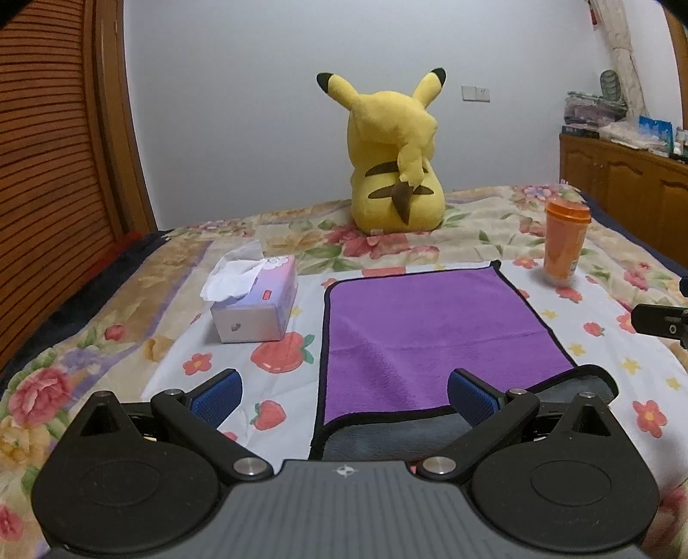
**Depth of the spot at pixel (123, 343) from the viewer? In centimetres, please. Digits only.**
42.1

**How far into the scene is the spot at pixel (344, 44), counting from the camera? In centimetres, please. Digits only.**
125.7

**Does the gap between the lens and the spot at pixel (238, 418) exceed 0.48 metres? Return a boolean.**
false

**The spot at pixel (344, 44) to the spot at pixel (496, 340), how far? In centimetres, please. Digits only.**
163.6

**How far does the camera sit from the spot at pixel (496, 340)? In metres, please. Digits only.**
0.347

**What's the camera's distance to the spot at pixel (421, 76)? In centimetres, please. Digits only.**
135.1

